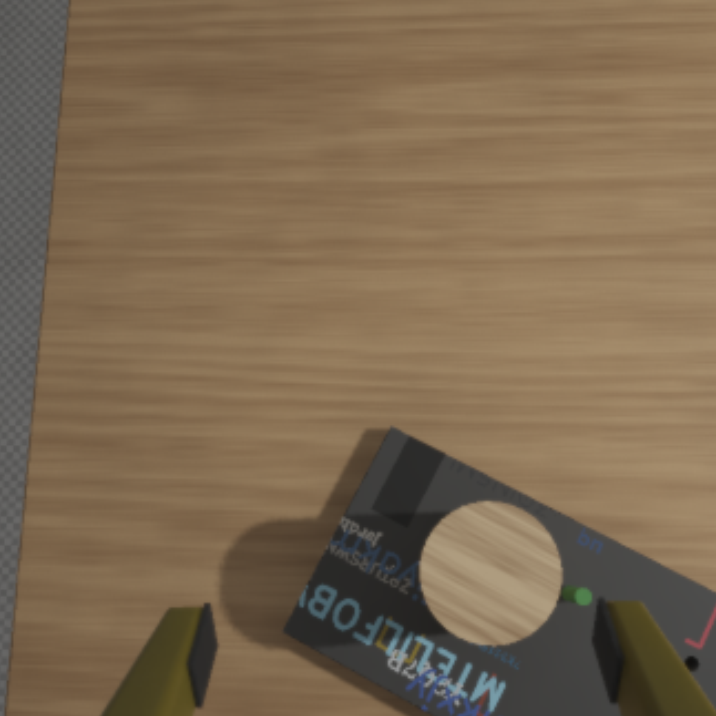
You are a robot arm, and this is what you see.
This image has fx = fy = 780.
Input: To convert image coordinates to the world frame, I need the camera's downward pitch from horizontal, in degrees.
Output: around 75°
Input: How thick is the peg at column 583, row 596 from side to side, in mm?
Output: around 6 millimetres
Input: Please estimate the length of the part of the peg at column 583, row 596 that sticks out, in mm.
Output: around 25 millimetres
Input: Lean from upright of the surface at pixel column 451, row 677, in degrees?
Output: around 90°
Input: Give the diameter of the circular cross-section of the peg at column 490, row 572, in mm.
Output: around 43 millimetres
